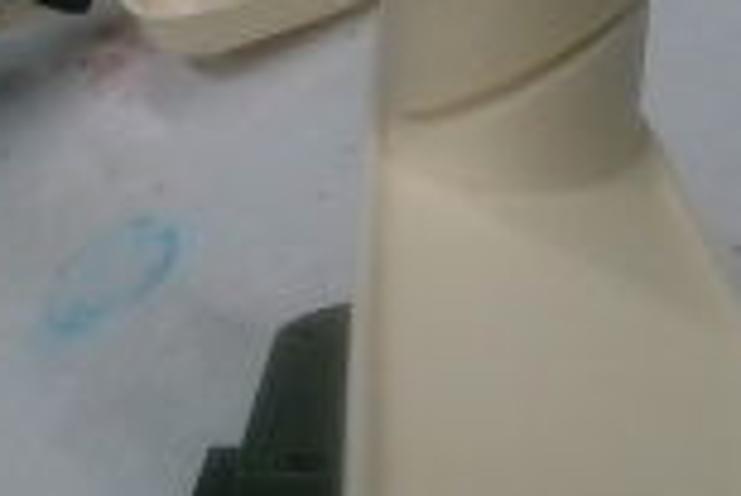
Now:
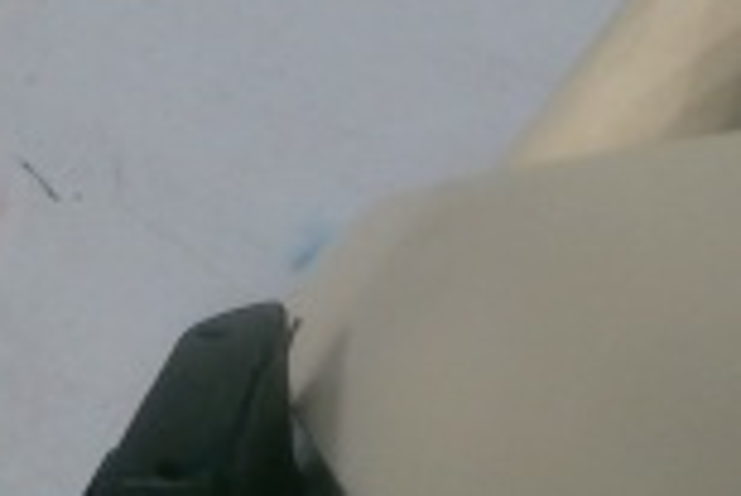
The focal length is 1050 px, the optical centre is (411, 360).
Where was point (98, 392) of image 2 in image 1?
hidden
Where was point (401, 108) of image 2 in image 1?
out of view
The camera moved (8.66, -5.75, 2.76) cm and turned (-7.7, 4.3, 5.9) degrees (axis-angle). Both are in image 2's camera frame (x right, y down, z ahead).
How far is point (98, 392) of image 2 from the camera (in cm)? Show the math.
Same point in image 1: hidden, so can't triangulate
Depth ~ 21.3 cm
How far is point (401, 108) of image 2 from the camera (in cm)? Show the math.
Same point in image 1: out of view, so can't triangulate
Depth ~ 21.5 cm
